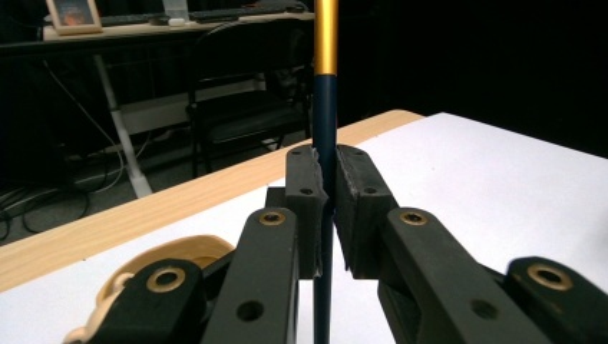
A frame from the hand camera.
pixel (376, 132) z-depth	54.4 cm
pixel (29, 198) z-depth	143.7 cm
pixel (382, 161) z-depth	43.1 cm
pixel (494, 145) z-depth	47.3 cm
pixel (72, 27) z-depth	90.2 cm
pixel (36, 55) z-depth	71.6 cm
